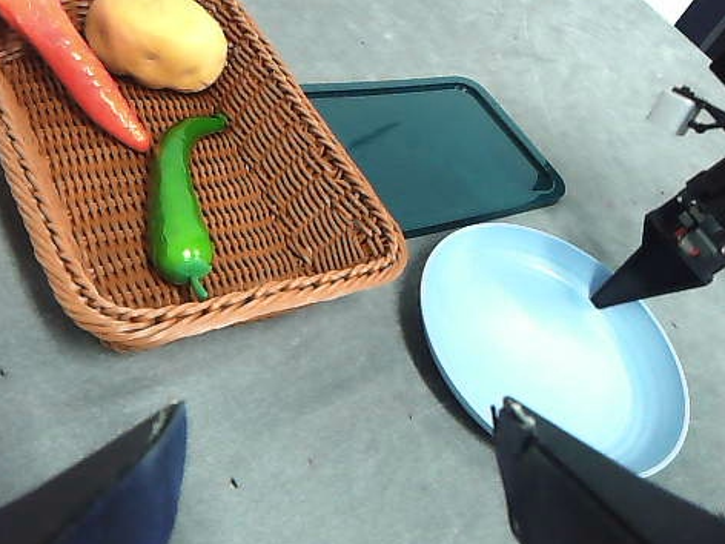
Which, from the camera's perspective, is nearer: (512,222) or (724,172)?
(724,172)

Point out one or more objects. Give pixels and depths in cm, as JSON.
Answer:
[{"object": "wicker basket", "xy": [300, 258], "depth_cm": 43.5}, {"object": "carrot", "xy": [56, 26], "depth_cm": 40.4}, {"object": "dark green tray", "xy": [432, 152], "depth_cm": 58.0}, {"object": "plate", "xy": [549, 343], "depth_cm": 49.1}, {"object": "dark-green pepper", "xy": [174, 205], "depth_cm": 38.3}]

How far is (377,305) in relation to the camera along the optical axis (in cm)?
45.2

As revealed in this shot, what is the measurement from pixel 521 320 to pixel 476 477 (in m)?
0.136

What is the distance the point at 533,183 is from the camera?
2.007ft

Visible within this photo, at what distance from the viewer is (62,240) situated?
0.314 m

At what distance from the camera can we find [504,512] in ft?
1.280

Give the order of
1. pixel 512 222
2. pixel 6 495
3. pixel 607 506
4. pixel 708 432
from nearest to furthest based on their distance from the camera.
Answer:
pixel 607 506
pixel 6 495
pixel 708 432
pixel 512 222

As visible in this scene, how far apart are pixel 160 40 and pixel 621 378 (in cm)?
38.6

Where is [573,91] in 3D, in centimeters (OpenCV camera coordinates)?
(22.8, -19.5, 76.5)

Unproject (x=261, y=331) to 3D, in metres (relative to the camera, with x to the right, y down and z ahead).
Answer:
(-0.059, 0.034, 0.403)

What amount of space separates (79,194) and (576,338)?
34.8 cm

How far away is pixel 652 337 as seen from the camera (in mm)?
517

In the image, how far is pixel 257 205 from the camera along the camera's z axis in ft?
1.478

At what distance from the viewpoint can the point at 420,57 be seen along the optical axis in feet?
2.235

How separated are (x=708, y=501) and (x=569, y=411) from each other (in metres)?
0.107

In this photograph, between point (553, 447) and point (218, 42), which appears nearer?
point (553, 447)

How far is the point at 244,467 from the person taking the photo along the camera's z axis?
0.347 m
